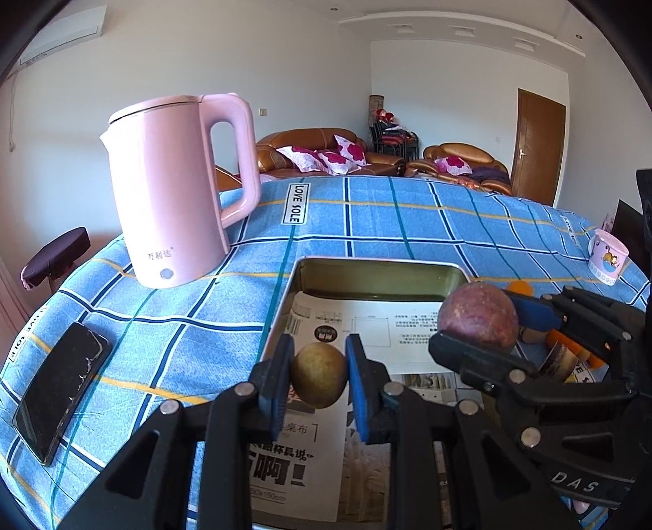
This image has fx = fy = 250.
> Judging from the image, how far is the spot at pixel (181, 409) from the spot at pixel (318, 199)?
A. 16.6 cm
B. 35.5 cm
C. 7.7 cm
B
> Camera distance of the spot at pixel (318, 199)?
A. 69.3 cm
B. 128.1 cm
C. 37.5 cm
C
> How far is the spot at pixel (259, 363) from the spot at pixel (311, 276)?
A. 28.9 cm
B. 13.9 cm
B
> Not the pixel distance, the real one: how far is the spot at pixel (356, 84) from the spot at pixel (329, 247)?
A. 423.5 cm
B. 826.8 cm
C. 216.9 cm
A
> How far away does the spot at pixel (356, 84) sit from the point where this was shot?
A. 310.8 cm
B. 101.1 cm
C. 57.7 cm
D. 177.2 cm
A
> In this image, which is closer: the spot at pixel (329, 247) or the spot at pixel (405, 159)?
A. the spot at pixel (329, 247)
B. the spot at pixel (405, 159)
A
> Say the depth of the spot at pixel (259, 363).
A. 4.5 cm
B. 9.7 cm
B
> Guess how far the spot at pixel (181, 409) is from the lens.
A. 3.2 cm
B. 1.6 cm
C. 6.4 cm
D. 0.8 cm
C
